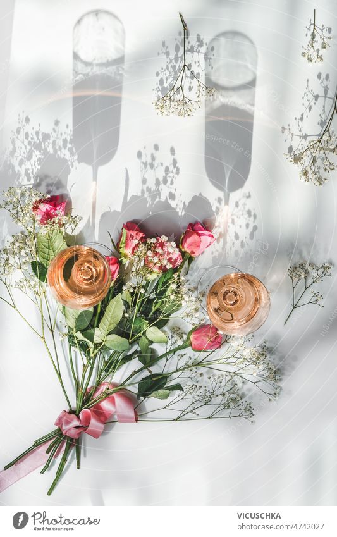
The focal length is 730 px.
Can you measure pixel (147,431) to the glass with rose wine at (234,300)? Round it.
21 cm
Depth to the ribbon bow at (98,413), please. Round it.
92 cm
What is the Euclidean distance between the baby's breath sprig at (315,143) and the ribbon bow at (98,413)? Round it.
44 cm
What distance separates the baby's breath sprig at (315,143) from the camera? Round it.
93 cm
